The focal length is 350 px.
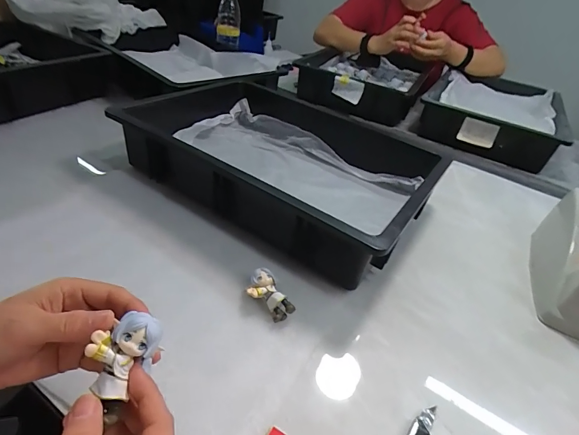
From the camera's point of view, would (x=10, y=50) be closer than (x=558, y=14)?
Yes

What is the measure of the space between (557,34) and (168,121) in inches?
59.21

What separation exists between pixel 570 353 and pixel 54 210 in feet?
2.201

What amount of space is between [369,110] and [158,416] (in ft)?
2.751

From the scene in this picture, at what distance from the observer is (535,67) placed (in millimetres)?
1411

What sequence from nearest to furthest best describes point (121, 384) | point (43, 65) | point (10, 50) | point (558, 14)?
1. point (121, 384)
2. point (43, 65)
3. point (10, 50)
4. point (558, 14)

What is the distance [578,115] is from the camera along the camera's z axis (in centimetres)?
168.0

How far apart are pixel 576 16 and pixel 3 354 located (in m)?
1.820

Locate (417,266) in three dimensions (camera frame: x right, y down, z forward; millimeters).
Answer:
(175, 67, 484)

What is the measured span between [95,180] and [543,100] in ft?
3.786

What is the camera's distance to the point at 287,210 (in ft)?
1.306

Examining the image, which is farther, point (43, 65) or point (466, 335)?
point (43, 65)

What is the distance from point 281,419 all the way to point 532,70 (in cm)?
167.2

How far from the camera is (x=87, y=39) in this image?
2.657 feet

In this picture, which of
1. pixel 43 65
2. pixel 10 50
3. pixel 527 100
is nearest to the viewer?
pixel 43 65

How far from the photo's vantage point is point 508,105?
0.952 meters

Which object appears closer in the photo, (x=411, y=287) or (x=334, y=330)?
(x=334, y=330)

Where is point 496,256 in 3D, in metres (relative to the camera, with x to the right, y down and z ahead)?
(0.308, 0.058, 0.528)

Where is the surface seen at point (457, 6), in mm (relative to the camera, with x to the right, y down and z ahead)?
(501, -630, 1059)

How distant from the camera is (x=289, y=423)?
30.0 cm

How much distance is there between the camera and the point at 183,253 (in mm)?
441

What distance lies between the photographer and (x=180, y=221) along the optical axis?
0.491 meters

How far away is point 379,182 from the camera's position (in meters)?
0.618
